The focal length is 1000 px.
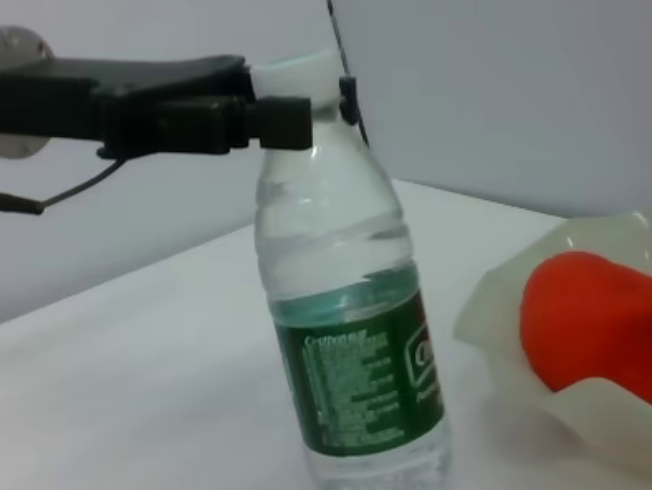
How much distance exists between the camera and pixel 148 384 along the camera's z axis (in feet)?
2.13

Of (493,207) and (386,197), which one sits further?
(493,207)

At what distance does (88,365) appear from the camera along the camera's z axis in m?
0.70

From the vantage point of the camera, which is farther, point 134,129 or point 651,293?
point 651,293

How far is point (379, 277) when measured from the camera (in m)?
0.40

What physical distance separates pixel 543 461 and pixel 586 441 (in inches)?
0.87

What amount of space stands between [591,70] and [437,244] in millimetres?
174

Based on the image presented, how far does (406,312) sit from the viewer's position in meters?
0.41

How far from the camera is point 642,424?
396 millimetres

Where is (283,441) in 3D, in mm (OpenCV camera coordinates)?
(-22, 103, 533)

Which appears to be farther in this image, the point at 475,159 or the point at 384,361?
the point at 475,159

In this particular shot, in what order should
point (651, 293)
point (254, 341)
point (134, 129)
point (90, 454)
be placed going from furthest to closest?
1. point (254, 341)
2. point (90, 454)
3. point (651, 293)
4. point (134, 129)

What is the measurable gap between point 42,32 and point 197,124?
0.51m

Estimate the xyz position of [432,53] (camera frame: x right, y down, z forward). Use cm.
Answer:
(8.6, -15.5, 80.5)

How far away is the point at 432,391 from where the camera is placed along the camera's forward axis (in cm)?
42.6

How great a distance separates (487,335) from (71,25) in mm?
509

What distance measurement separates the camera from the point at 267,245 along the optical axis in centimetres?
40.5

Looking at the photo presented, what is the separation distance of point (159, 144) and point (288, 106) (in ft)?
0.17

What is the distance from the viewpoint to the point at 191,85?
37.7 centimetres

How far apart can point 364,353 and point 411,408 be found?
3.3 cm

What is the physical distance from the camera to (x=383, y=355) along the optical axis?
0.41 metres

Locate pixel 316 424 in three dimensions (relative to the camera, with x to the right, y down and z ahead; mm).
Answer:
(-4, 75, 422)

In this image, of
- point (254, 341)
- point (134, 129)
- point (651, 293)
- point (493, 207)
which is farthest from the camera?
point (493, 207)
